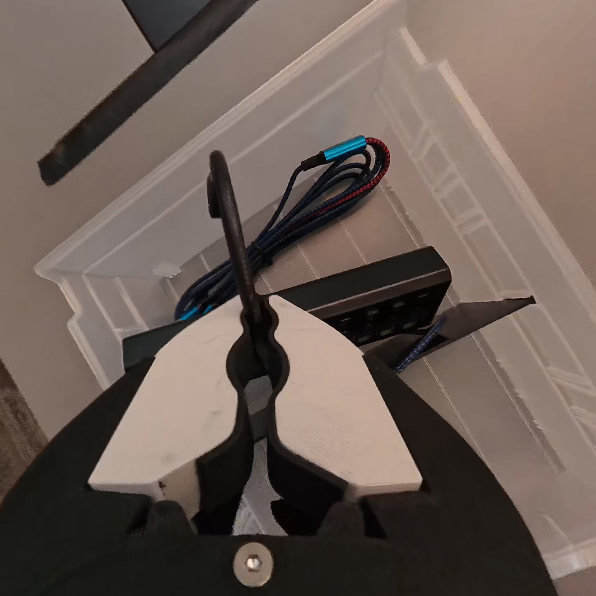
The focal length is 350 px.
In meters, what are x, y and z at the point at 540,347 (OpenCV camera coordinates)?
(0.122, 0.026, 0.191)

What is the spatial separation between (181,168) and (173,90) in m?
0.146

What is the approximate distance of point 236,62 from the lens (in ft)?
0.870

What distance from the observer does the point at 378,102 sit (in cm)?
20.6

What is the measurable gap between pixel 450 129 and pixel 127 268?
195mm

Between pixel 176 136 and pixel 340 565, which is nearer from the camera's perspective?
pixel 340 565

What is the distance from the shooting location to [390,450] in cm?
7.0

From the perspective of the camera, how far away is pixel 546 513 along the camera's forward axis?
0.776 ft

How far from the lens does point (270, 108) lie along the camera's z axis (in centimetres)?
16.8

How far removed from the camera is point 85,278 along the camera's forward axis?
0.198 meters

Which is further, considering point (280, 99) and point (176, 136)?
point (176, 136)

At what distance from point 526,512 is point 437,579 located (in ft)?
0.850

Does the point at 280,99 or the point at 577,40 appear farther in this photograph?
the point at 577,40

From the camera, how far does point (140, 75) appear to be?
27.4 cm

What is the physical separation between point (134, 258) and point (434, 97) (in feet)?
0.598

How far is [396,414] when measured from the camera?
0.079 m

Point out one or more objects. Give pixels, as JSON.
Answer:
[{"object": "black divider", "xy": [477, 311]}, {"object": "clear bin", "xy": [182, 197]}]

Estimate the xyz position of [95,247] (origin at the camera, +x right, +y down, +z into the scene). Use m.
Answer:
(-0.113, -0.028, 0.184)
